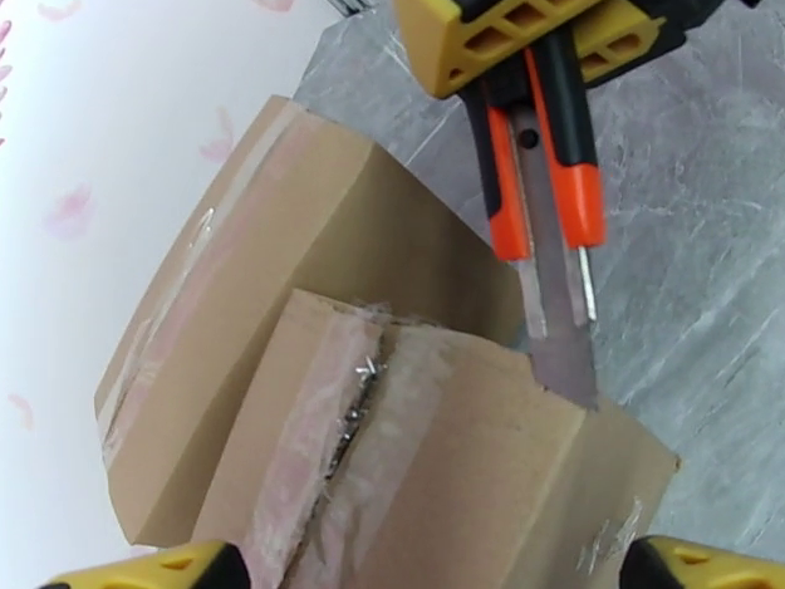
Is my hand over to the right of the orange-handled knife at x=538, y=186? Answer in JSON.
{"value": false}
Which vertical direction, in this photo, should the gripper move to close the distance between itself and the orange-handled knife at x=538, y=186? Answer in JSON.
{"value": "up"}
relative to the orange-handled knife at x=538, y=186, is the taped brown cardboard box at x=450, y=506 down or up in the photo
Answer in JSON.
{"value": "down"}
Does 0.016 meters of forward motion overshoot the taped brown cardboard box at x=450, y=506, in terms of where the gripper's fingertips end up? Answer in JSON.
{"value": false}
